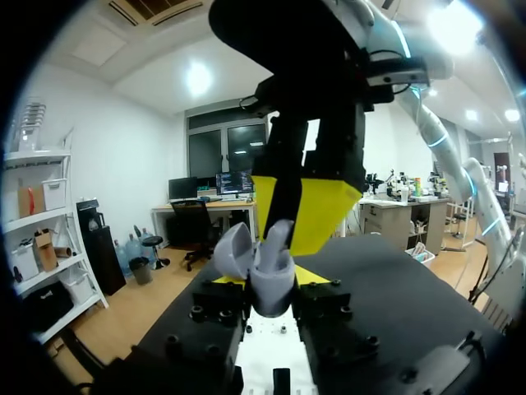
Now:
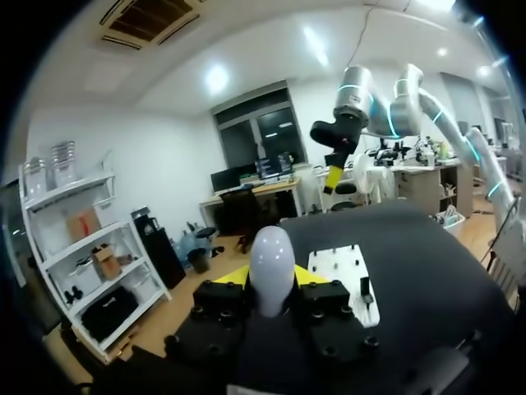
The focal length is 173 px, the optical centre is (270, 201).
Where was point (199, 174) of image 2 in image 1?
[157, 178]
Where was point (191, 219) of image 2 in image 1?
[140, 223]
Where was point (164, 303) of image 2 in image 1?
[101, 309]
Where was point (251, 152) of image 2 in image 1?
[215, 165]
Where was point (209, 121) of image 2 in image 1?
[181, 123]
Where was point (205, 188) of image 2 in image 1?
[161, 193]
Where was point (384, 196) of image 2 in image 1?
[347, 228]
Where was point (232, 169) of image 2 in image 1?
[191, 179]
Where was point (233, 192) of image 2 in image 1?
[188, 202]
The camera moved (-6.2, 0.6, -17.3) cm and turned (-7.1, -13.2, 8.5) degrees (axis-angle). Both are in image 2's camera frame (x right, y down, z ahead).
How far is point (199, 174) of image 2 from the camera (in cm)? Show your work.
Match in image 1: (157, 178)
Lens distortion: too large to triangulate
Estimated depth ≈ 290.3 cm
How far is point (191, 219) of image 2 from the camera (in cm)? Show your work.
Match in image 1: (140, 223)
Lens distortion: too large to triangulate
Estimated depth ≈ 257.9 cm
